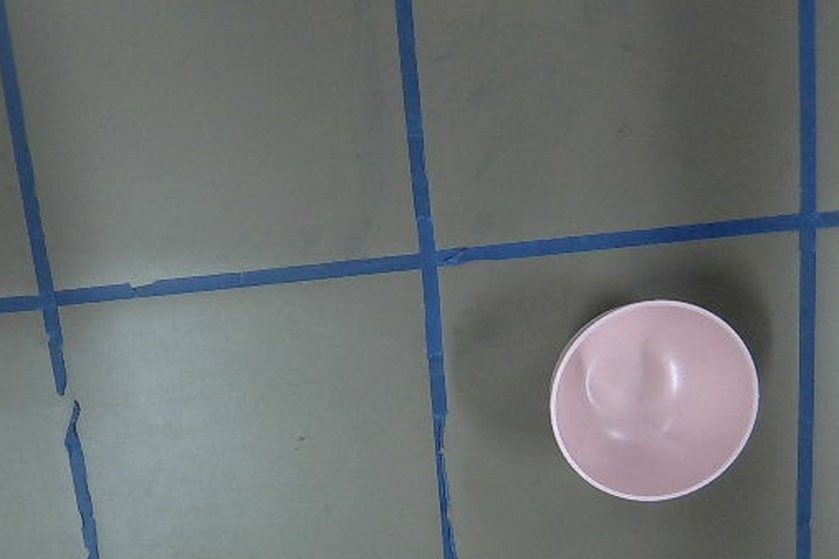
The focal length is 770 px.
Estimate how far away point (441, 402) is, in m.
0.50
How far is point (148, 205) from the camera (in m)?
0.48
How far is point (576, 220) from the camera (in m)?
0.48
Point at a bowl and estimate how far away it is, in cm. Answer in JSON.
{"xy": [656, 392], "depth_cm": 49.2}
